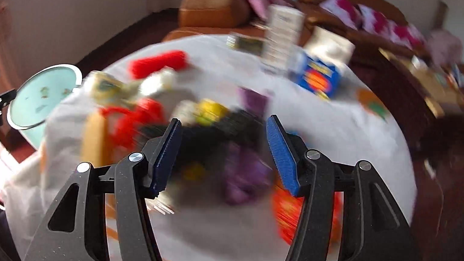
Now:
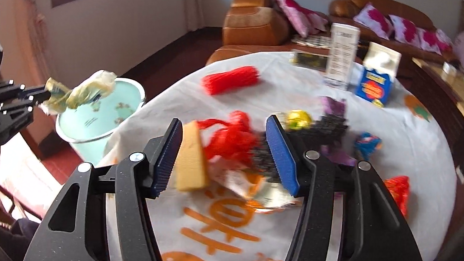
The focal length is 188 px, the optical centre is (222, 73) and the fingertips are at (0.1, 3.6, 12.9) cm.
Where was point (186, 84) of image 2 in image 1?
[115, 69]
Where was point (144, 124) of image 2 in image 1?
[70, 110]
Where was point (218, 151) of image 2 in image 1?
[117, 141]
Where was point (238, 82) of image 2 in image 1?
[163, 68]
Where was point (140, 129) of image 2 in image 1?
[66, 116]
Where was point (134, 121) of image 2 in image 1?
[62, 108]
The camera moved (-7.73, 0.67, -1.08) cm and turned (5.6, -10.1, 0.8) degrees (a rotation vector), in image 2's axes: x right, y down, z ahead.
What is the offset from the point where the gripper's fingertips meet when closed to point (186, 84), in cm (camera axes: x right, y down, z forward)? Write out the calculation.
Same point in image 1: (115, 69)
Lens distortion: too large to triangulate
Depth: about 36.9 cm
Right of the camera: about -7.1 cm
Down from the camera: about 2.0 cm
From the fingertips = (right, down, depth) - fingertips = (-7.1, 2.0, 36.9) - (0.1, 3.6, 12.9) = (-7.2, -1.6, 24.0) cm
Would closing now pinch that exact spot? no
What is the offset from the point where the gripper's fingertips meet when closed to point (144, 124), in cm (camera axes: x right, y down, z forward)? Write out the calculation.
Same point in image 1: (70, 110)
Lens distortion: too large to triangulate
Depth: about 25.5 cm
Right of the camera: about -11.6 cm
Down from the camera: about 7.5 cm
From the fingertips = (right, down, depth) - fingertips = (-11.6, 7.5, 25.5) - (0.1, 3.6, 12.9) = (-11.7, 3.9, 12.6) cm
Would closing now pinch that exact spot? no
